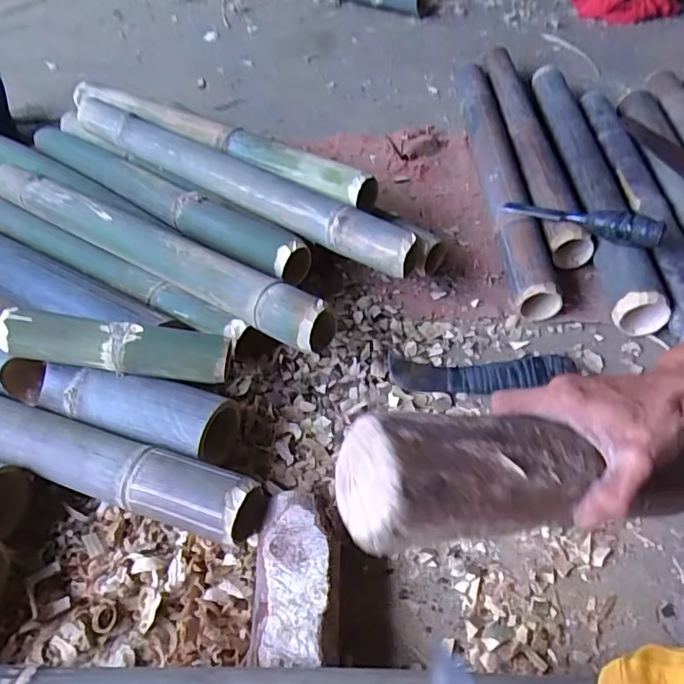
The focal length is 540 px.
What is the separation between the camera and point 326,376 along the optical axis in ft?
2.07

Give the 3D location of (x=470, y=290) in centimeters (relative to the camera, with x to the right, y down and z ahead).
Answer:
(16.9, -6.8, 70.7)

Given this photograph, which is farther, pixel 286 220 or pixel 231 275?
pixel 286 220

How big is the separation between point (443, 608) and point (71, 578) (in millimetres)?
337

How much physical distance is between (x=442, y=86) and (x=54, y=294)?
0.85 metres

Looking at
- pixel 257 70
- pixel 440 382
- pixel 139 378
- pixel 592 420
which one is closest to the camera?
pixel 592 420

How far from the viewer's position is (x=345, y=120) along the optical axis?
44.50 inches

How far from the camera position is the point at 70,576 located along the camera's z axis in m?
0.49

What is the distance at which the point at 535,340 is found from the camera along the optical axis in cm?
65.3

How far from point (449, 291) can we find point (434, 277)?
29 millimetres

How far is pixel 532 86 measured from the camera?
0.95 m

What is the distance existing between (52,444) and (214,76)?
103.0 centimetres

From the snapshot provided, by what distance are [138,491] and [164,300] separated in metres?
0.27

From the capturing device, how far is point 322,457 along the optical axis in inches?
22.34

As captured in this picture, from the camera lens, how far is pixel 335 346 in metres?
0.65

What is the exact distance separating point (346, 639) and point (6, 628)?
0.29 m

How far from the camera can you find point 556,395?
341 mm

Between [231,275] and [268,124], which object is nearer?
[231,275]

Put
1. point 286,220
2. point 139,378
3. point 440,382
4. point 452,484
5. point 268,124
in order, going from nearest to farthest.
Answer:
1. point 452,484
2. point 139,378
3. point 440,382
4. point 286,220
5. point 268,124

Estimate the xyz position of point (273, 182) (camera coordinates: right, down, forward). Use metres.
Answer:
(-0.094, -0.216, 0.730)

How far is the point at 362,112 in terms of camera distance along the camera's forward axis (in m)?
1.12

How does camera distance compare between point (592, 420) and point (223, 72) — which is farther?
point (223, 72)

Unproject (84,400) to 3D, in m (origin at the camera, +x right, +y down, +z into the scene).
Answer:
(-0.261, 0.059, 0.546)
